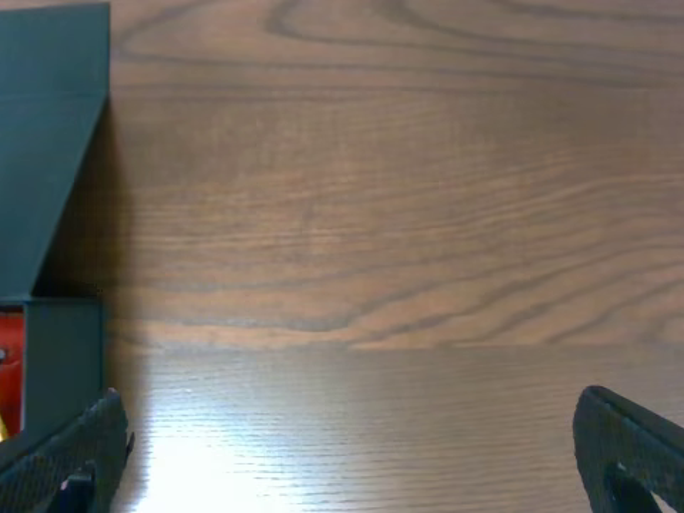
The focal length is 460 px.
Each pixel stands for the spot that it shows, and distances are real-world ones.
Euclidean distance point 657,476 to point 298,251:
12 in
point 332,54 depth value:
14 in
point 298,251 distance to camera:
14 in
